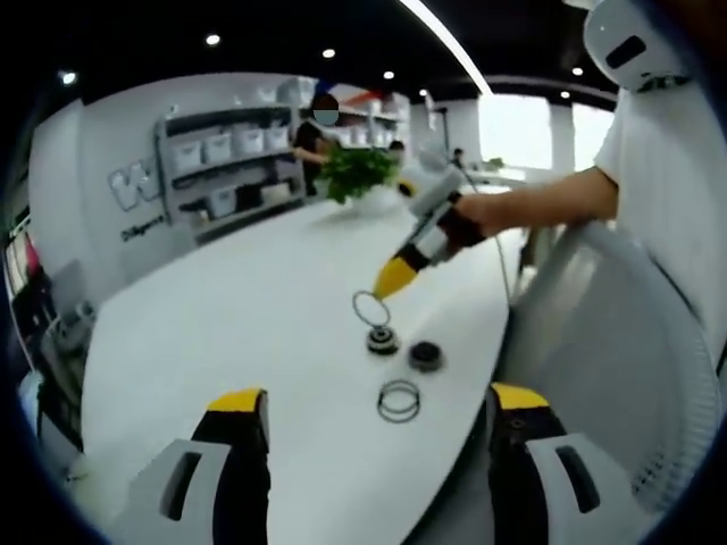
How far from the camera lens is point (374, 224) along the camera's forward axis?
849 mm

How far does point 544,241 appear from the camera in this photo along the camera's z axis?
858mm

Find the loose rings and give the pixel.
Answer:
(398,400)

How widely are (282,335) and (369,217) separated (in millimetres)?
693

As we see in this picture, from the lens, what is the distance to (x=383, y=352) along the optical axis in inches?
11.63

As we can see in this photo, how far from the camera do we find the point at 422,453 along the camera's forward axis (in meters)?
0.178

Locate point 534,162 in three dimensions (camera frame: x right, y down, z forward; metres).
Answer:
(3.265, -2.341, 3.632)

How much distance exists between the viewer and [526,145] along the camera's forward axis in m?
3.580

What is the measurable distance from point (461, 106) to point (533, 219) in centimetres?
550.9

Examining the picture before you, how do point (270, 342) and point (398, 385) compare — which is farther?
point (270, 342)

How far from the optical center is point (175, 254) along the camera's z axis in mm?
918

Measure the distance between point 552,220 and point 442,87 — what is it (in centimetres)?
576.7

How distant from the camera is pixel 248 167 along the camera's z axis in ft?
7.446

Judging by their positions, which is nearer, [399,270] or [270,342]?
[399,270]

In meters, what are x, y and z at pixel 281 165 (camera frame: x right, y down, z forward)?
(-1.114, -1.406, 2.592)

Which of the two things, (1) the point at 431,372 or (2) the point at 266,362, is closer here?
(1) the point at 431,372

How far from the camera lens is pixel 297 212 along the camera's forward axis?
1236mm

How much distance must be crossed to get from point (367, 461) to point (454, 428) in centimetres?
9.1
